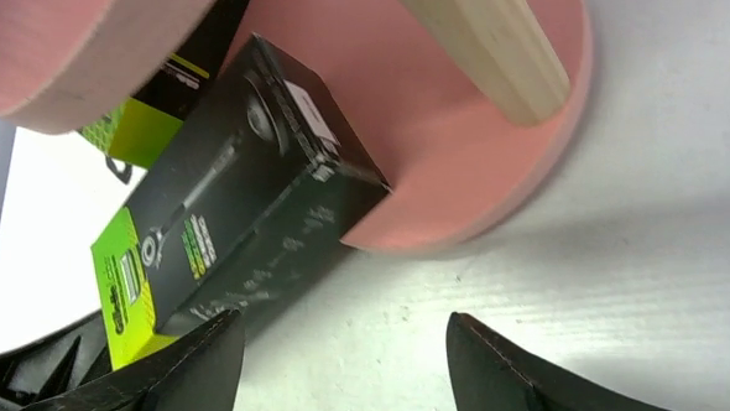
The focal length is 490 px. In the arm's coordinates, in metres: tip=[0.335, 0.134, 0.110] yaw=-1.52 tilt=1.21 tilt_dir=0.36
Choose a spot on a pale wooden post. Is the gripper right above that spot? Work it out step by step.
Pale wooden post: at (472, 19)
Going straight down, the gripper lands at: (482, 334)
Error right in the picture ≈ 0.046 m, after correcting for the viewing angle (in raw pixels, the point is left of the landing spot)
Error up in the picture ≈ 0.087 m
Picture right, in the arm's axes = (cos(yaw), sin(yaw)) = (cos(-1.52), sin(-1.52)) = (0.051, -0.999)
Picture up, in the arm's axes = (-sin(yaw), cos(yaw)) = (0.999, 0.051)
Move = error right × picture right + error up × picture up = 0.046 × (0.051, -0.999) + 0.087 × (0.999, 0.051) = (0.089, -0.042) m
Goal = tip + move = (0.335, 0.134) + (0.089, -0.042) = (0.424, 0.092) m
Distance to move = √(0.089² + (-0.042)²) = 0.098 m
Lined up (within 0.02 m)? 0.098 ≥ 0.02, so no
